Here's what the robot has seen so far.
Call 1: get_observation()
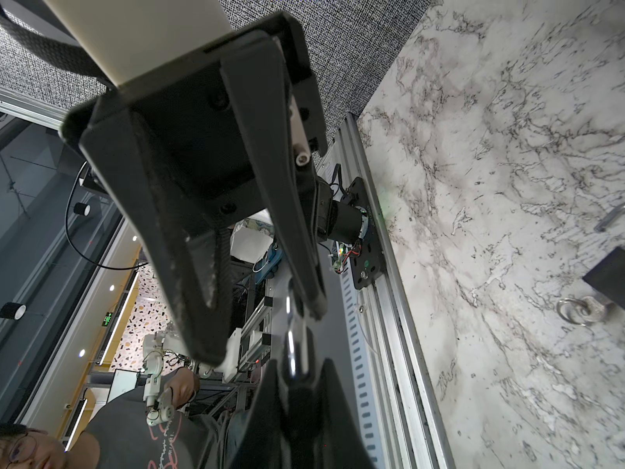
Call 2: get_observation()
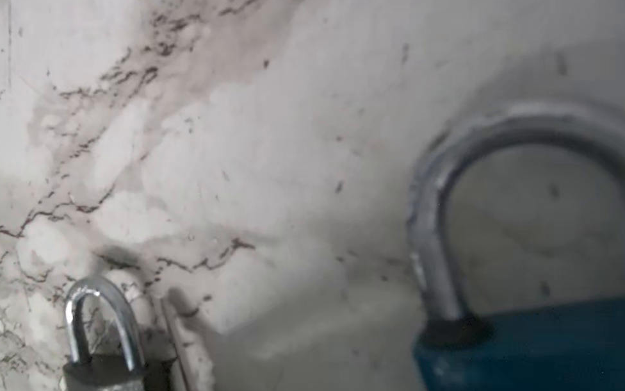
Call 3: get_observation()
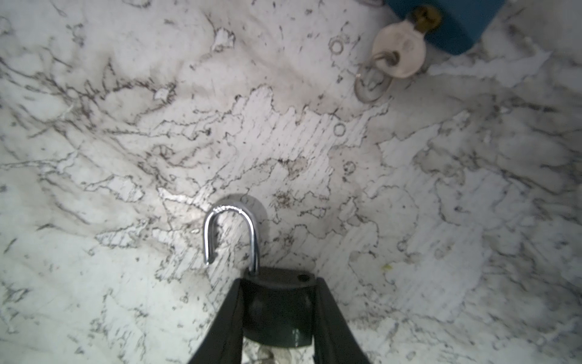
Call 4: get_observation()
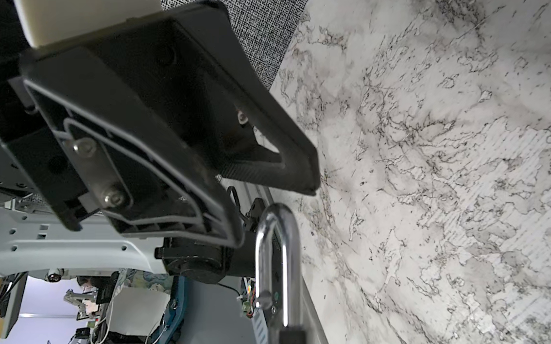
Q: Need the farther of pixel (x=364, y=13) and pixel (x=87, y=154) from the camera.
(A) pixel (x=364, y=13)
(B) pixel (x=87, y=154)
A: (A) pixel (x=364, y=13)
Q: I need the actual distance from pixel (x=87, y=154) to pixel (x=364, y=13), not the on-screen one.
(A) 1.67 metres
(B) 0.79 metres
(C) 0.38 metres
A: (C) 0.38 metres
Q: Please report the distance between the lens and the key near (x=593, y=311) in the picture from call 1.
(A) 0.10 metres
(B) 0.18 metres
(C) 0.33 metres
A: (B) 0.18 metres
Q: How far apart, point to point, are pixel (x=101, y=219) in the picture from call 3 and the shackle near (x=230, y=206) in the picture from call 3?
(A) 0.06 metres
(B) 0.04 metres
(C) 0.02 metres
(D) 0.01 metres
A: (A) 0.06 metres
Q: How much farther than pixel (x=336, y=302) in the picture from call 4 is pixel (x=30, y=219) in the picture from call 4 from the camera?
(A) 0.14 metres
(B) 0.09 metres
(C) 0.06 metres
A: (C) 0.06 metres
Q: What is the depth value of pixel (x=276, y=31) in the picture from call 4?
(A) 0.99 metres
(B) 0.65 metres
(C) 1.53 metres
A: (B) 0.65 metres
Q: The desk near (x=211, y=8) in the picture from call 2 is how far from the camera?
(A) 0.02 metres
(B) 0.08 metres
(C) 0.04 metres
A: (B) 0.08 metres
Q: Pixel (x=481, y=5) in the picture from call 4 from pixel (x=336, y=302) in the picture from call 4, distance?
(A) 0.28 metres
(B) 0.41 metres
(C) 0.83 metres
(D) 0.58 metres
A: (A) 0.28 metres
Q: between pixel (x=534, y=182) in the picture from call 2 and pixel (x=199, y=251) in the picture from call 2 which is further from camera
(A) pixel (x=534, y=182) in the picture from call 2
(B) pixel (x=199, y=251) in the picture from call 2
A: (B) pixel (x=199, y=251) in the picture from call 2
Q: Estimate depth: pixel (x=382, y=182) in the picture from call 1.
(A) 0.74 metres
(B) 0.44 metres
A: (B) 0.44 metres
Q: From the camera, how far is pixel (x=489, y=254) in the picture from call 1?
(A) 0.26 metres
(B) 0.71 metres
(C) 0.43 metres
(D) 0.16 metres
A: (A) 0.26 metres
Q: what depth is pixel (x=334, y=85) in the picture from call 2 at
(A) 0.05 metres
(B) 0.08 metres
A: (B) 0.08 metres
